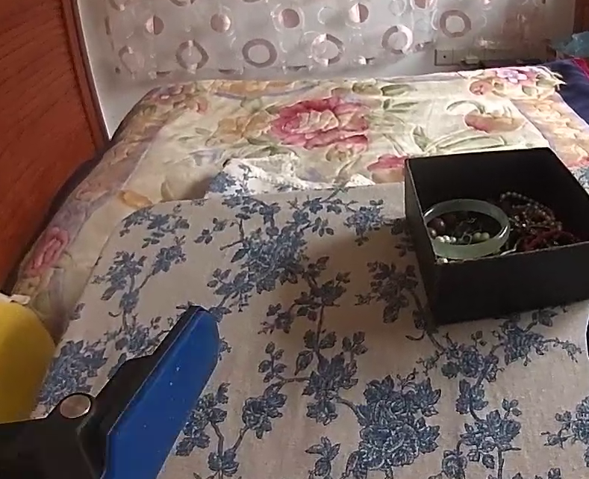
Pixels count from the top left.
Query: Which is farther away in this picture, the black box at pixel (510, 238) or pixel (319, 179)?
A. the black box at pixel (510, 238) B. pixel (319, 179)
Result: B
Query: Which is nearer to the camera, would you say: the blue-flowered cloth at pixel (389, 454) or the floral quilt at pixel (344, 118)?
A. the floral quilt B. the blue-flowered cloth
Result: B
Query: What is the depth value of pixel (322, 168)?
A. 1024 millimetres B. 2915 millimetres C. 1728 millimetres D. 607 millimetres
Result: A
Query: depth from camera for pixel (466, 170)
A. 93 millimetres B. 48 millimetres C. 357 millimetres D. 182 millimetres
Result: C
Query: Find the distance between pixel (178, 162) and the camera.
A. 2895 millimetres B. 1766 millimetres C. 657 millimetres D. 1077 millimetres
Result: D
